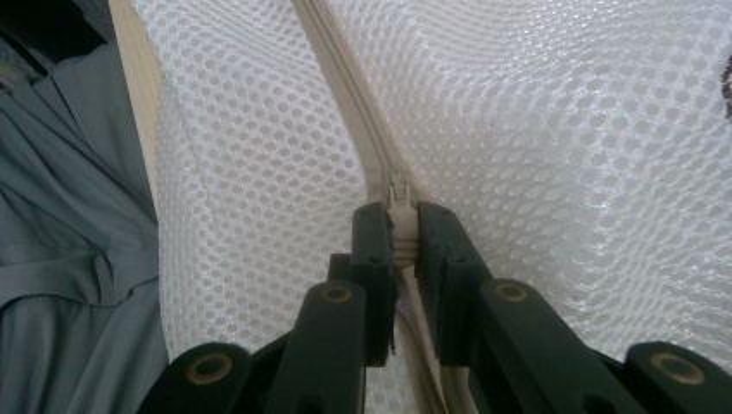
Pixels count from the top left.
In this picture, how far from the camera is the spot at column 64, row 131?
Depth: 0.223 m.
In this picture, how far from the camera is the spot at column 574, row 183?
Depth: 0.113 m.
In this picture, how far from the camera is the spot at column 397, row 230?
Depth: 0.091 m.
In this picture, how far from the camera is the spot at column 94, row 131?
Depth: 0.224 m.
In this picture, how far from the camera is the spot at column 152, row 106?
Depth: 0.143 m.
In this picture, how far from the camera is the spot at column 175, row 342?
Depth: 0.097 m.
